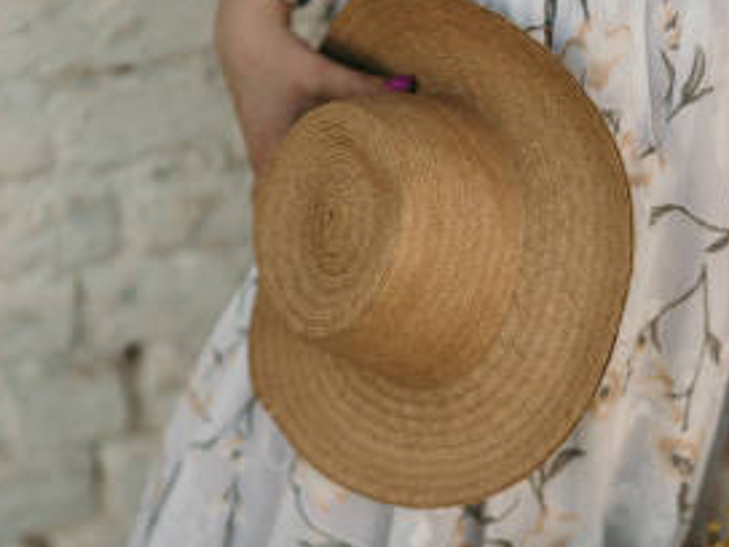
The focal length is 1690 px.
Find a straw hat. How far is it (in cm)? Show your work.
Position in the image: (438, 256)
Edges: (411, 502), (470, 4)
Apparent size = √((470 − 411)² + (502 − 4)²) = 501 px
Real size ≈ 34.0 cm
Depth = focal length × real size / apparent size = 1690 × 34.0 / 501 = 114.7 cm
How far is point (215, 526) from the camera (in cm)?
134.4
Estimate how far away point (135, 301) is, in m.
1.639
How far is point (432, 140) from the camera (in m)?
1.105
